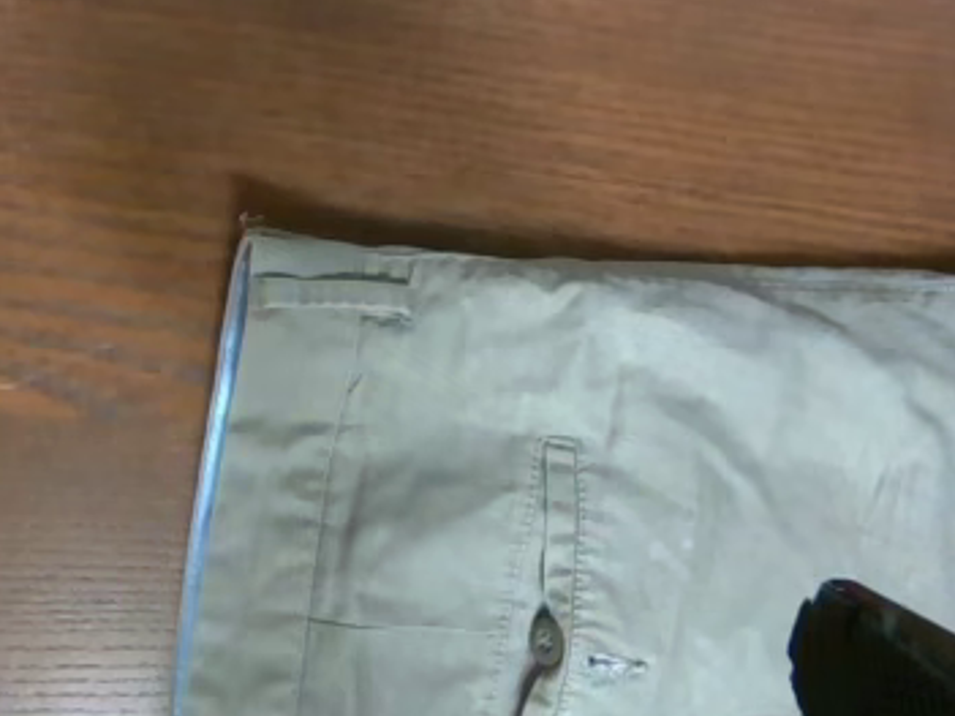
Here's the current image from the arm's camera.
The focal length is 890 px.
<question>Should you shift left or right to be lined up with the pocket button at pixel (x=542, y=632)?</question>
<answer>Right</answer>
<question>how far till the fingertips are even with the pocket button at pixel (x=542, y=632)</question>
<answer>~0.146 meters</answer>
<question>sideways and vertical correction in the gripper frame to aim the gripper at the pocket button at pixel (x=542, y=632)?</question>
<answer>Right 0.052 meters and down 0.151 meters</answer>
